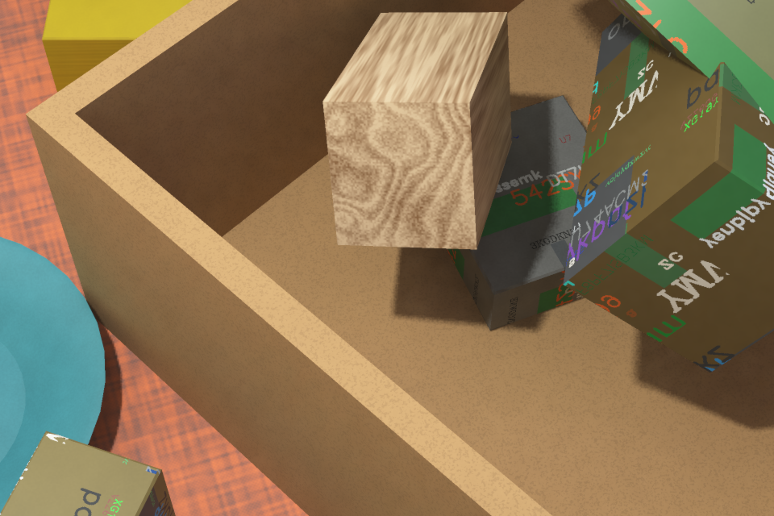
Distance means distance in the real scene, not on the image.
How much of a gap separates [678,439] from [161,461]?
0.191 meters

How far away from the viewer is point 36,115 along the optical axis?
0.453 meters

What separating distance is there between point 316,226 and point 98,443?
125 millimetres

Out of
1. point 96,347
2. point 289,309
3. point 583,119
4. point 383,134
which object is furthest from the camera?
point 583,119

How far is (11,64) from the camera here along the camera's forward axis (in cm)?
62.8

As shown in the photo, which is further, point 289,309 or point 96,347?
point 96,347

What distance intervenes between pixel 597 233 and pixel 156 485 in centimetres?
16.1

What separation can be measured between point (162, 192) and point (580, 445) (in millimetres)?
185

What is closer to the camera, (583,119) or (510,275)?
(510,275)

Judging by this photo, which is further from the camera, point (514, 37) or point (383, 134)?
point (514, 37)

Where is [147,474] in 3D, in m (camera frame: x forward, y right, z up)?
(0.419, -0.072, -0.065)

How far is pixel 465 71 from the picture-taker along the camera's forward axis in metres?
0.479

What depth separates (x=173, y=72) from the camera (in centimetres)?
47.9

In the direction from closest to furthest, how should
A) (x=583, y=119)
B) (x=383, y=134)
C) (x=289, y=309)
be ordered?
(x=289, y=309) < (x=383, y=134) < (x=583, y=119)

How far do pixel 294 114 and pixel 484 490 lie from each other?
0.224 m

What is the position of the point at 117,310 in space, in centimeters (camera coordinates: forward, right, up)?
(52.0, -10.0, -2.0)

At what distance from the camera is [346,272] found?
559mm

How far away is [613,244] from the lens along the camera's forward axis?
0.440 metres

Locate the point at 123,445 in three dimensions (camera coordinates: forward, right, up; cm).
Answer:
(51.8, -9.8, -7.0)

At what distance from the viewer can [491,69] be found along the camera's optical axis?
1.630ft

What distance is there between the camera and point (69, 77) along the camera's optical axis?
0.602 metres

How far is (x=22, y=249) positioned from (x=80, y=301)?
0.116ft

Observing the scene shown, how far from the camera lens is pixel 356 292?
55.3cm
